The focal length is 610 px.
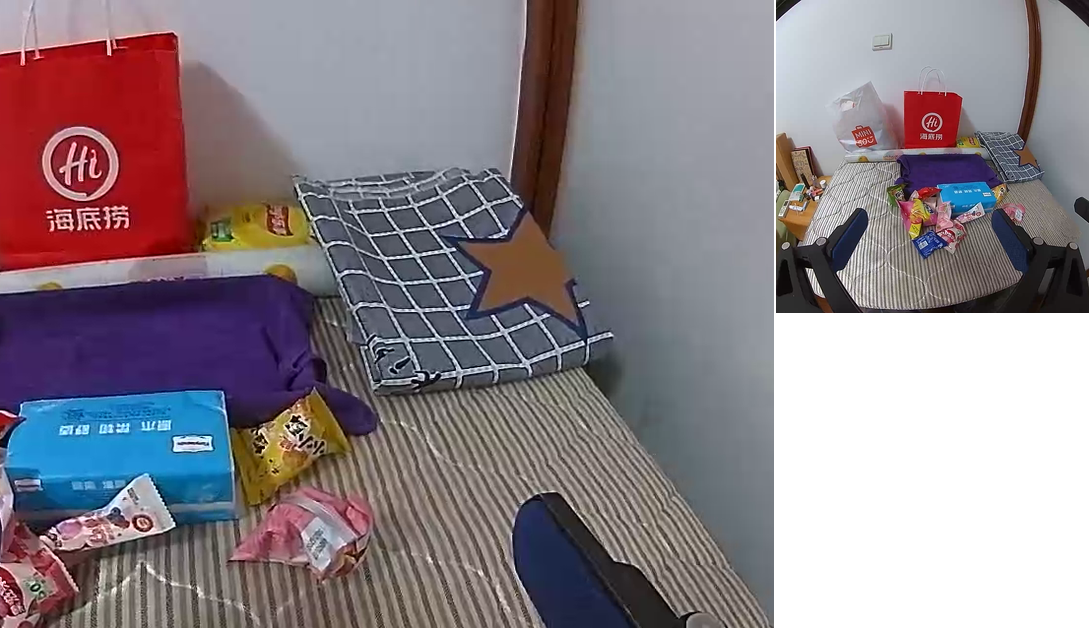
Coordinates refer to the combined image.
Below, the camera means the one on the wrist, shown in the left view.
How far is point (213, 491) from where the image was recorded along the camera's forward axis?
14.48 inches

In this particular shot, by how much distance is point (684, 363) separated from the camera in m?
0.60

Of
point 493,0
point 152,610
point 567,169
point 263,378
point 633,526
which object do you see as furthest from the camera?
point 567,169

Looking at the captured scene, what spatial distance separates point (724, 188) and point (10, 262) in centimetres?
77.0

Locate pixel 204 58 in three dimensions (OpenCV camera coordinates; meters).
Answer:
(-0.205, -0.306, 0.652)

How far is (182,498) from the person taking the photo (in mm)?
364

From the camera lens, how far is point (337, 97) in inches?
28.68

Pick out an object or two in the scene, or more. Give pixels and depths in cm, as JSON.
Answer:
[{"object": "pink packet", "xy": [311, 531], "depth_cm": 33.7}, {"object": "yellow packet", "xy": [289, 436], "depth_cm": 41.7}]

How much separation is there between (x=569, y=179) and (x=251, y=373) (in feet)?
1.68

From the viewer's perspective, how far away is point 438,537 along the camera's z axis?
1.321ft

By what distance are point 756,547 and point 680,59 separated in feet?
1.59

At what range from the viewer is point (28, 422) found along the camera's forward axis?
366 millimetres

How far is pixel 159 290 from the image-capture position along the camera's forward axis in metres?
0.59

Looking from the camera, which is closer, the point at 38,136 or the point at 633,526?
the point at 633,526

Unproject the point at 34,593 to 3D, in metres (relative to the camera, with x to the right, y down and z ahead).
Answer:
(-0.200, 0.169, 0.286)

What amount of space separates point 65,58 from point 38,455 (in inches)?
15.65

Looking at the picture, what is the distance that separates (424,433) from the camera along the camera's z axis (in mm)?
499

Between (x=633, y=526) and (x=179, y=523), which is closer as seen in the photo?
(x=179, y=523)
